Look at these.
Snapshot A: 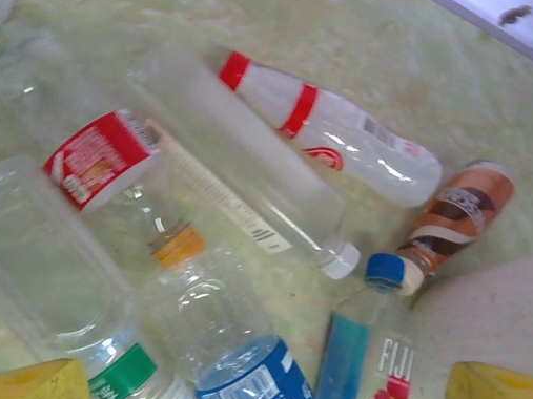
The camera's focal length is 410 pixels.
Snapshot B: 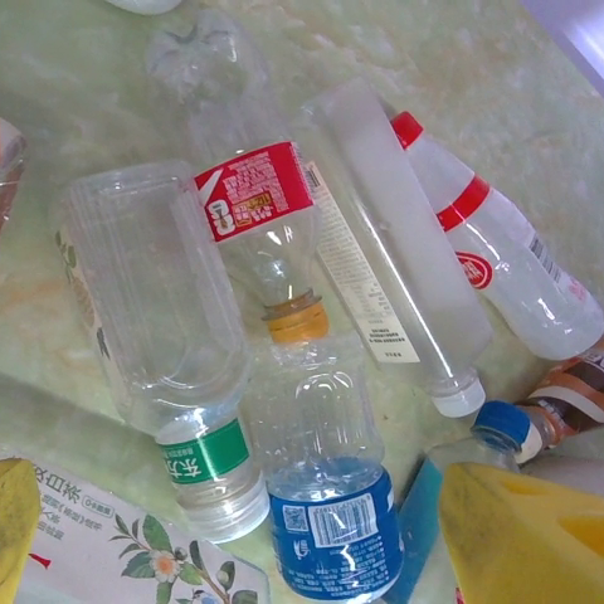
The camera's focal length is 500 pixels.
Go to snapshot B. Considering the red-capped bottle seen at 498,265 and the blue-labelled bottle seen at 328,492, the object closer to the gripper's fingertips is the blue-labelled bottle.
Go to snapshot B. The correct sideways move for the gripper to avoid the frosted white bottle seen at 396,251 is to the left.
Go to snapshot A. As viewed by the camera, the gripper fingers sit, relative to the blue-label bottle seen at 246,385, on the right.
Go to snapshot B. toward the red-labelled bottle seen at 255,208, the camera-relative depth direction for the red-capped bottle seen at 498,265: closer
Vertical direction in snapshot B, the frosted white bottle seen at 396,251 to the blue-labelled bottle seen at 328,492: down.
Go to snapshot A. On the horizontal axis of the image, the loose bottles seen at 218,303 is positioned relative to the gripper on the left.
